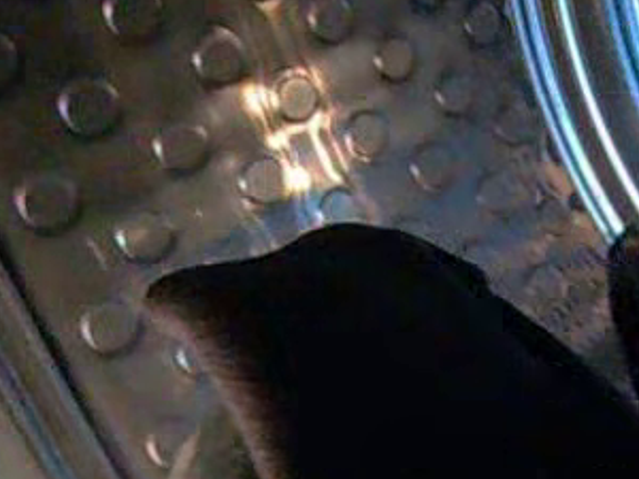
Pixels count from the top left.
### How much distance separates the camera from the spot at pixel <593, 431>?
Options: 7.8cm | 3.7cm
7.8cm

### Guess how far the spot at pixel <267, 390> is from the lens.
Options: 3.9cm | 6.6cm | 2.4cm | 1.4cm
6.6cm

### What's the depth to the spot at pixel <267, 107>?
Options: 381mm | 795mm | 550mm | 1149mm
381mm

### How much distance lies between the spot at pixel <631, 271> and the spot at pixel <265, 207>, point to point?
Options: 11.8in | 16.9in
11.8in

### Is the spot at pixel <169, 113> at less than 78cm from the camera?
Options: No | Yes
Yes

